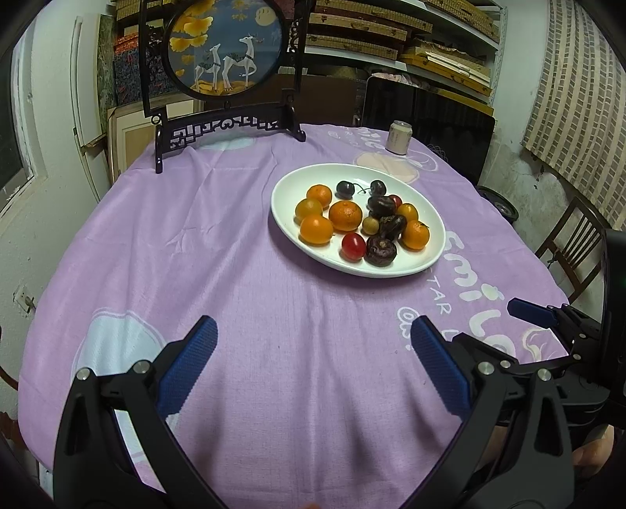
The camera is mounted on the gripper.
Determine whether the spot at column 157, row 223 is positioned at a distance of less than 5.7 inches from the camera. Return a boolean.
false
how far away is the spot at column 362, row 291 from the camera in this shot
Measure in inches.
The spot at column 362, row 291 sits about 10.4 inches away.
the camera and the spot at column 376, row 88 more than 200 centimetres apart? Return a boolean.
false
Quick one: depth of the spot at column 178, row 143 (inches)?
Depth: 19.0 inches.
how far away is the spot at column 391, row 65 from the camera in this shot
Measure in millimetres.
1020 millimetres.
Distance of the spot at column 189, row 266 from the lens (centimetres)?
Close to 25.8 centimetres.
